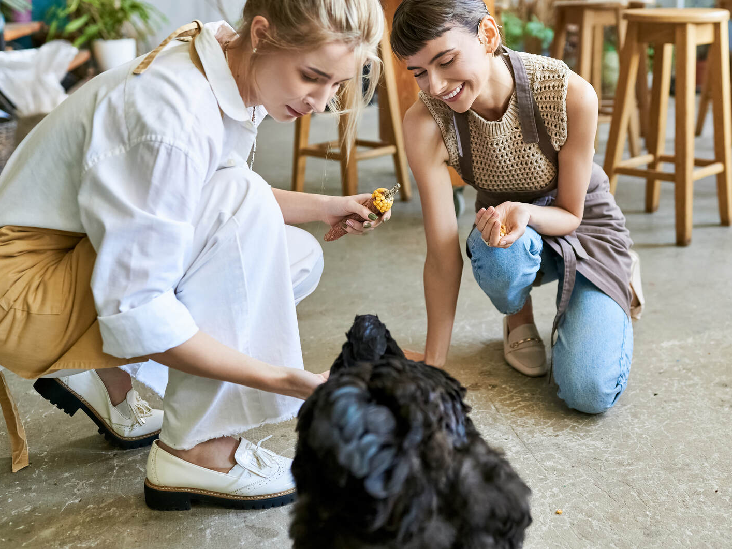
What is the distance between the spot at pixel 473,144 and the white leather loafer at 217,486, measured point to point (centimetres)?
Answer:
~90.0 cm
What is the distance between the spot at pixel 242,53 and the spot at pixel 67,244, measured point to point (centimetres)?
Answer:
~43.2 cm
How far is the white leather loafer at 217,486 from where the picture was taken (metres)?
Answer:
~1.922 m
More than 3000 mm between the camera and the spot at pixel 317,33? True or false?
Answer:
False
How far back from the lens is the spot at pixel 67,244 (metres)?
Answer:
~1.839 m
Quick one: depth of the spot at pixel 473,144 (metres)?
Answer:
~2.362 m
